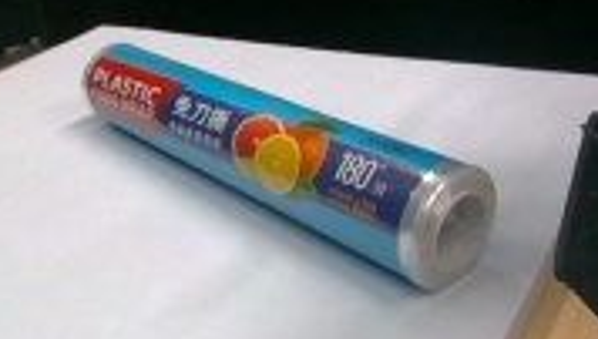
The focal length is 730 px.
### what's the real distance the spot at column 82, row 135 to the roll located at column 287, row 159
21.2 centimeters

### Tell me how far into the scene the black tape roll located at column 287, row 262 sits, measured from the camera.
Black tape roll not found

